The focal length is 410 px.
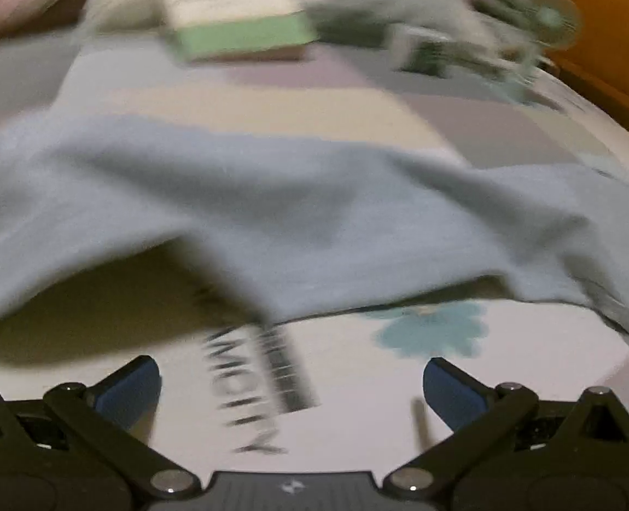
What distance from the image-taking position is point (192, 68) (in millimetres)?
399

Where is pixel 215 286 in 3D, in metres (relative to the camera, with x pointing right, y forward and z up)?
(-0.047, 0.188, -0.015)

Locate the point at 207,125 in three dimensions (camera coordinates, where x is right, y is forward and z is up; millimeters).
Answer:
(-83, 303, 104)

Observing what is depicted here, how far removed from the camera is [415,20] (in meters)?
0.561

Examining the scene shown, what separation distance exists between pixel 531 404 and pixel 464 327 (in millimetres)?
120

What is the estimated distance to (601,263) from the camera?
0.228 m

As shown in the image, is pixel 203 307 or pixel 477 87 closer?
pixel 203 307

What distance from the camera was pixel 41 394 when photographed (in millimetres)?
127

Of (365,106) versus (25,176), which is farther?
(365,106)

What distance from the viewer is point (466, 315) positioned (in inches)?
8.17

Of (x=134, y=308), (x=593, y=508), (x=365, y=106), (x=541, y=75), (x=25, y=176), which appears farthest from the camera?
(x=541, y=75)

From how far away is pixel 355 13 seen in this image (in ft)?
1.749

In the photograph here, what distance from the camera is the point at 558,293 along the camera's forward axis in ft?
0.751

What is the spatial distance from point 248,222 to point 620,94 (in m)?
1.003

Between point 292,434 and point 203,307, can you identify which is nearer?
point 292,434

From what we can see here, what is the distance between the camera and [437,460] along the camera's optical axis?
0.066 m

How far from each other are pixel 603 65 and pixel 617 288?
2.952 feet

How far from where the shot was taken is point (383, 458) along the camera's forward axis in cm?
14.3

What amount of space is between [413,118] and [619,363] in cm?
29.5

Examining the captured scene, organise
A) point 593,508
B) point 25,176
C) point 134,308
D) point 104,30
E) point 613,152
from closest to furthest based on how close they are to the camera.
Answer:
point 593,508 → point 25,176 → point 134,308 → point 104,30 → point 613,152

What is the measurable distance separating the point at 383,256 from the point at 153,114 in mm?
225

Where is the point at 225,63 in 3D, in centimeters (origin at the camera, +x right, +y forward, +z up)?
(-10.0, 42.5, 22.2)

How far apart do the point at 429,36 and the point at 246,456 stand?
21.26 inches
